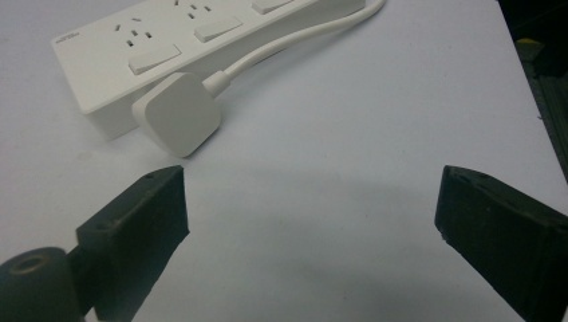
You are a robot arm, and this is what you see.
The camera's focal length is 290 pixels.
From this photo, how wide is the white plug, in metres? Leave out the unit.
0.039
